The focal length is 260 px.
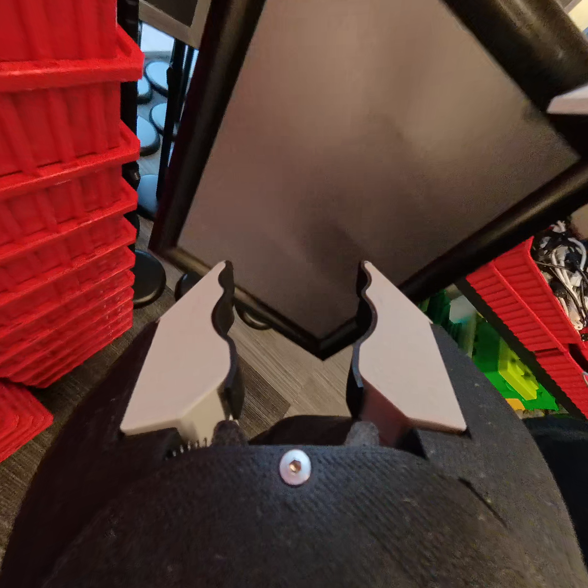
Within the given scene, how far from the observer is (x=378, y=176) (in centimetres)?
18.0

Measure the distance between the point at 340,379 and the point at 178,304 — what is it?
1331 millimetres

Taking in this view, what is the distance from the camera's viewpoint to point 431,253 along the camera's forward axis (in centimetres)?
21.3

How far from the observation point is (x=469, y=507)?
46mm

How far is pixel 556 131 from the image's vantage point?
0.14 m

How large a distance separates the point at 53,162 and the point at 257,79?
22.0 centimetres

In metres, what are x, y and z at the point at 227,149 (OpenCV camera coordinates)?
(-0.048, -0.107, 0.192)

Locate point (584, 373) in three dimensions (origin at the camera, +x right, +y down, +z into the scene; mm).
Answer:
(998, 272, 890)

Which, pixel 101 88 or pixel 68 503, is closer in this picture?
pixel 68 503

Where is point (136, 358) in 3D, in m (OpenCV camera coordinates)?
(-0.046, 0.019, 0.078)

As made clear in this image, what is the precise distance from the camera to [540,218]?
0.17 metres

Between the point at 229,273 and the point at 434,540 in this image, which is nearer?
the point at 434,540

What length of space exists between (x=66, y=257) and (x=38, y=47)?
268 millimetres

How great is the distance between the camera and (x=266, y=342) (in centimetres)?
120.6

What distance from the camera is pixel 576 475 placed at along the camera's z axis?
0.609ft

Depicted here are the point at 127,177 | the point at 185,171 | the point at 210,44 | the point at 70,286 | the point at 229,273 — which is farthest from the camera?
the point at 127,177

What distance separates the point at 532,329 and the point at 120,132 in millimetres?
1239

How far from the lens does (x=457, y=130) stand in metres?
0.15

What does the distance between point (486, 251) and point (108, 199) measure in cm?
41.2

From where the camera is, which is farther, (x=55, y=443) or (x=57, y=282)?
(x=57, y=282)

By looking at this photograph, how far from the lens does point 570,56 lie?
116mm

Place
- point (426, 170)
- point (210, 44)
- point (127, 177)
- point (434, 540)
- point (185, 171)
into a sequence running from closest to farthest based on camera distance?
point (434, 540) < point (210, 44) < point (426, 170) < point (185, 171) < point (127, 177)

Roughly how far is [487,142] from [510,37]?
0.152 ft
